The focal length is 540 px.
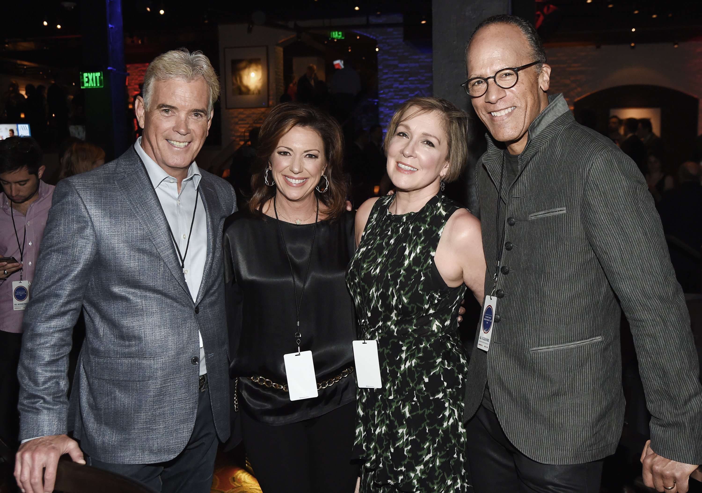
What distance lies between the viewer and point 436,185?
213 centimetres

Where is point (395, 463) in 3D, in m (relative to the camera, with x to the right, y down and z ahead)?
(0.16, 0.76, 1.92)

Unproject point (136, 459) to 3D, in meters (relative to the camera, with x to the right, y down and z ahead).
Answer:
(-0.69, 0.69, 1.75)

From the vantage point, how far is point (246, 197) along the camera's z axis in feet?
7.88

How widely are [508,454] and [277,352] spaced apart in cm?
89

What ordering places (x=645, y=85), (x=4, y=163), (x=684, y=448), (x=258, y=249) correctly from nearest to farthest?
(x=684, y=448) < (x=258, y=249) < (x=4, y=163) < (x=645, y=85)

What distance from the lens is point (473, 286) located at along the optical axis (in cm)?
195

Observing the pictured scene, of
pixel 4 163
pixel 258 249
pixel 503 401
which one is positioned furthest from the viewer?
pixel 4 163

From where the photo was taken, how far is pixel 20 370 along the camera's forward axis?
5.32 ft

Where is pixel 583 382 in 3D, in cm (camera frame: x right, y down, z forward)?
(64, 38, 150)

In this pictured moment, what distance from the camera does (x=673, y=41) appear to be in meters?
10.9

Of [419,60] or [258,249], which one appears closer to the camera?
[258,249]

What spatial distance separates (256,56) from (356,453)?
12.5 meters

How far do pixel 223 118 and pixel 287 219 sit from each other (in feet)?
39.0

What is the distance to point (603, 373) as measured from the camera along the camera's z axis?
151 cm

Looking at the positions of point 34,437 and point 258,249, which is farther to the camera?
point 258,249

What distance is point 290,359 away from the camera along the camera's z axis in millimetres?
2010

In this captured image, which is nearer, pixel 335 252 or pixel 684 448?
pixel 684 448

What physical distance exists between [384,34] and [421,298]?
455 inches

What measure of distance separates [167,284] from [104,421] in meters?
0.49

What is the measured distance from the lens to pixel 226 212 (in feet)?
7.29

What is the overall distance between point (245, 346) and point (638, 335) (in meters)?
1.34

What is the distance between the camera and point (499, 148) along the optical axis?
188 centimetres
